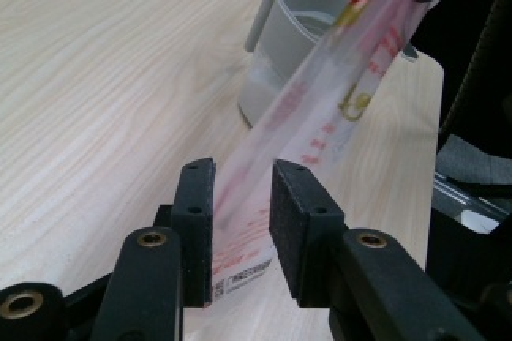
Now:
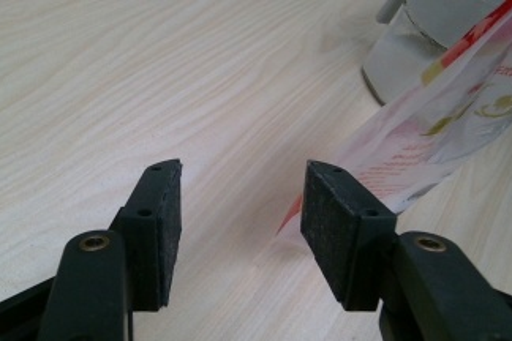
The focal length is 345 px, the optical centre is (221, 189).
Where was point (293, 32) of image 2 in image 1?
[163, 74]
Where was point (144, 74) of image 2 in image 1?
out of view
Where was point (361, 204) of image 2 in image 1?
on the gripper
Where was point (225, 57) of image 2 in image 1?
[88, 120]
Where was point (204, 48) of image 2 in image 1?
[63, 114]
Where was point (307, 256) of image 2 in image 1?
[192, 332]
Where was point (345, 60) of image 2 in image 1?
[220, 95]
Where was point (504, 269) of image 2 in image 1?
hidden
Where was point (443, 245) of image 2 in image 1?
on the gripper
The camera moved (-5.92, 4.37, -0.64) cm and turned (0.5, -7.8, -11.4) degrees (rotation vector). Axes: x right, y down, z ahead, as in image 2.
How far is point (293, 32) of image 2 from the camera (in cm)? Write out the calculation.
Same point in image 1: (163, 74)
Lens distortion: small
Without the rotation = (163, 74) rotated by (-0.5, 7.8, 11.4) degrees = (233, 74)
Parallax in x = 233 − 293 = -60 px
Pixels from centre = 233 − 221 = 12 px
Depth = (focal length × move right − pixels from centre × move ahead) / parallax = (345 × (-5.92) − 12 × (-0.64)) / (-60) = (-2042.4 − (-7.68)) / (-60) = -2034.72 / (-60) = 33.9 cm
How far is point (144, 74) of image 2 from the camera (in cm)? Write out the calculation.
Same point in image 1: out of view, so can't triangulate
Depth ≈ 26.1 cm
